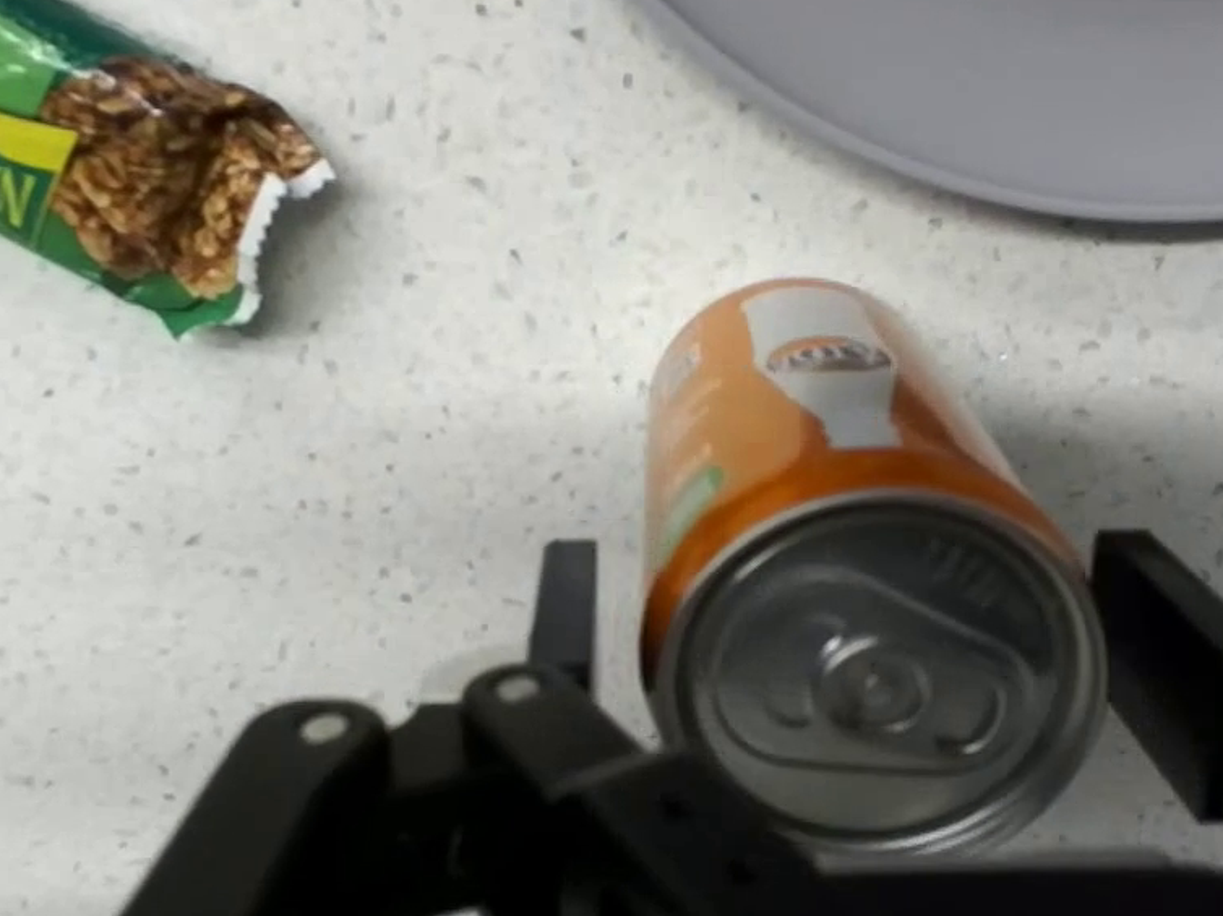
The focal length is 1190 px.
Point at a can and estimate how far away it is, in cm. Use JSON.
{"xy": [873, 654], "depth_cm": 14.6}
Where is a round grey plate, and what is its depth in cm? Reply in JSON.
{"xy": [1097, 57], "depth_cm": 20.4}
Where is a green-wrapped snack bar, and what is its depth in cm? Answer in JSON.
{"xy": [117, 159], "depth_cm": 19.8}
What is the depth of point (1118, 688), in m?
0.155
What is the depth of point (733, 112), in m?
0.214
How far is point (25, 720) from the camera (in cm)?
26.9
